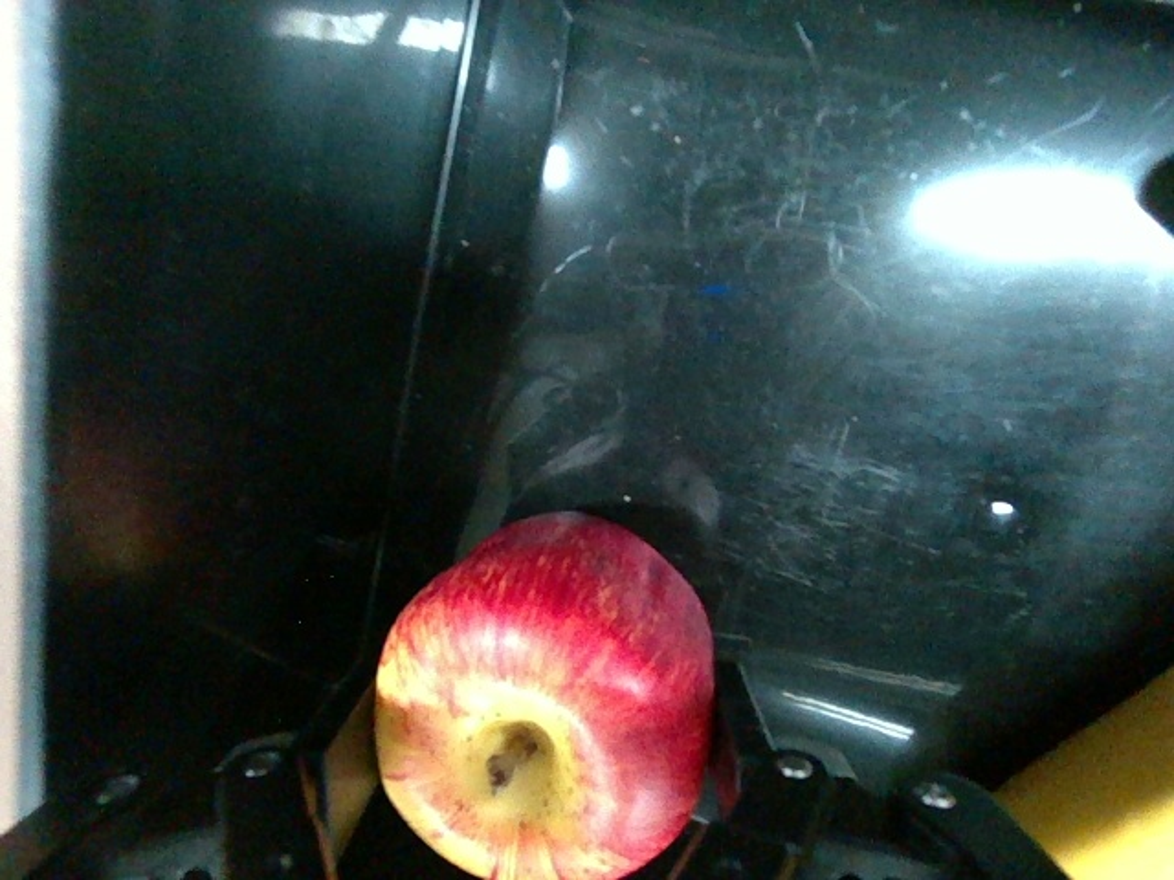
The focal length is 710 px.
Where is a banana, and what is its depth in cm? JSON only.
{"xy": [1108, 818], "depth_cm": 15.1}
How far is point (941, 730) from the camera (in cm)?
18.3
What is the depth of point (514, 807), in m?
0.128
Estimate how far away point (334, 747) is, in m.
0.122
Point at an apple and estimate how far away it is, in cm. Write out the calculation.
Pixel: (545, 693)
Opposite edges: (376, 696), (712, 696)
Apparent size = 712 − 376 = 336 px
True size ≈ 6.3 cm
Depth = focal length × true size / apparent size = 710 × 6.3 / 336 = 13.3 cm
